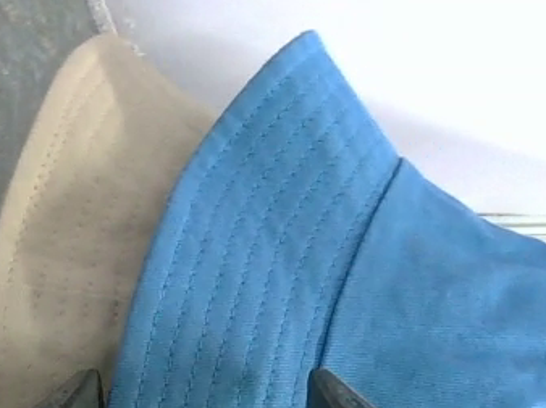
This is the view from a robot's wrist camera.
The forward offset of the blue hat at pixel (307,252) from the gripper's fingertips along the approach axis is 3.5 cm.
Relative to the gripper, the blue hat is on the right.
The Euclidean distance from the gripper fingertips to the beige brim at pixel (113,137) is 7.2 cm.
